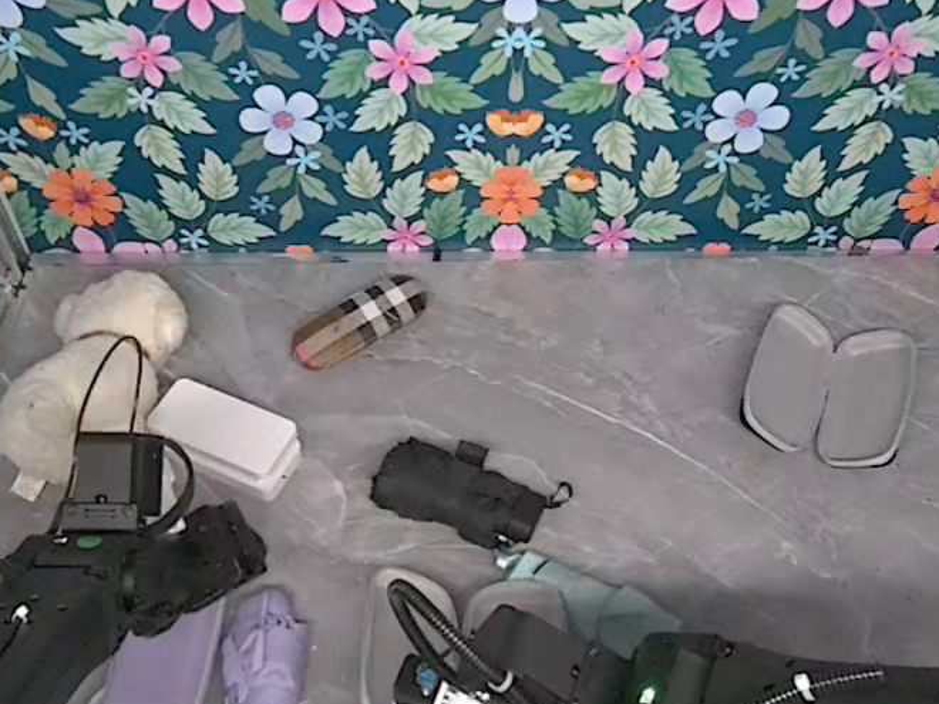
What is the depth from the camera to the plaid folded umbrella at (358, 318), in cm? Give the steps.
Edge pixels: (293, 358), (422, 279)
Physical size: about 16.6 cm
Apparent size = sqrt((422 - 293)^2 + (358 - 279)^2) = 151 px
Focal length: about 1040 px
Depth = focal length * physical size / apparent size = 1040 * 16.6 / 151 = 114.3 cm
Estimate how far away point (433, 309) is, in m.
1.184
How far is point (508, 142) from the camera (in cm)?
115.2
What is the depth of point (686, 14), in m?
1.031
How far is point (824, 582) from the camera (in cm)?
96.7
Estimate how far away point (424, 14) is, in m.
1.029
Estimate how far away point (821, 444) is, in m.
1.050
